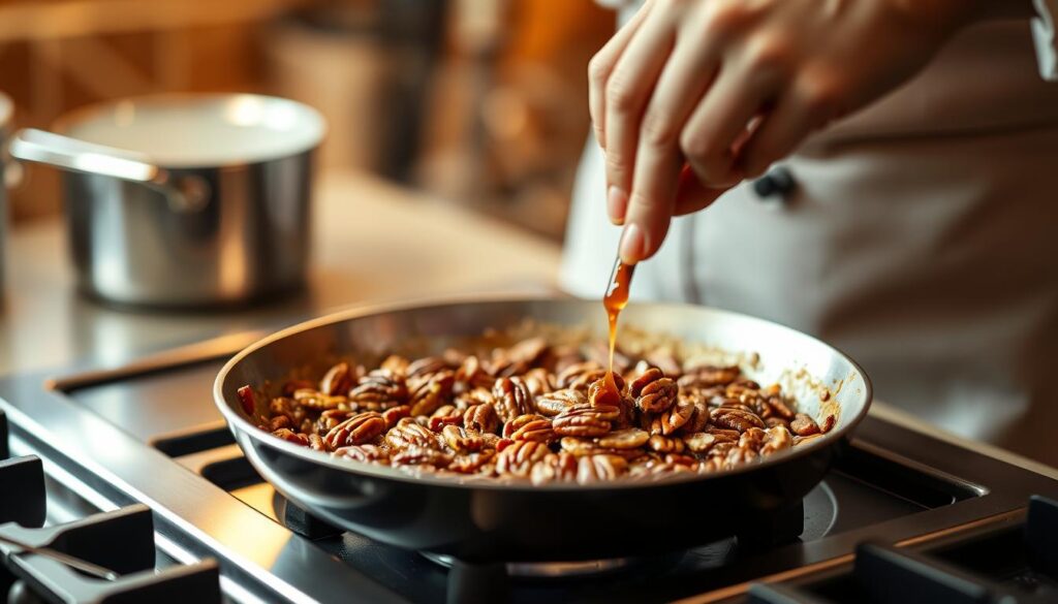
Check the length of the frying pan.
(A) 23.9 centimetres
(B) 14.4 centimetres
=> A
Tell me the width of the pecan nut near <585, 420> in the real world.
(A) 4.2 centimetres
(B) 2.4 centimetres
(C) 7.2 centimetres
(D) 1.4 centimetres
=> D
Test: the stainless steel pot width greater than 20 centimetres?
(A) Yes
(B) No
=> B
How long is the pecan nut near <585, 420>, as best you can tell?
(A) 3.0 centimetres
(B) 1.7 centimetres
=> A
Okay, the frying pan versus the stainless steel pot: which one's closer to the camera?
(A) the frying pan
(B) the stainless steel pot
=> A
